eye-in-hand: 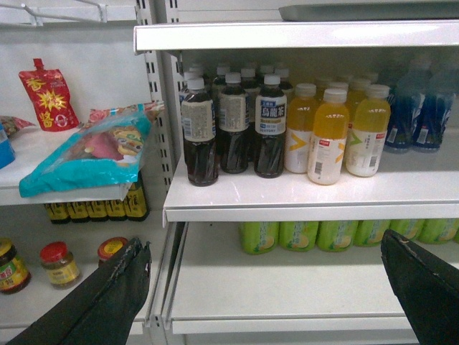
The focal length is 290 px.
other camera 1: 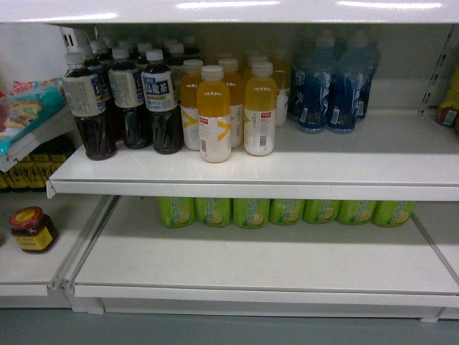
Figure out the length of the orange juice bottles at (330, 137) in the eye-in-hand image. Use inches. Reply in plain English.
Probably 7.4 inches.
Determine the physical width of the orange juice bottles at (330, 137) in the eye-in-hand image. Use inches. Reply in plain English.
2.5 inches or so.
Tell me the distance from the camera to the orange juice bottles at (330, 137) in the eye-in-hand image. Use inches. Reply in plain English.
Roughly 21.4 inches.
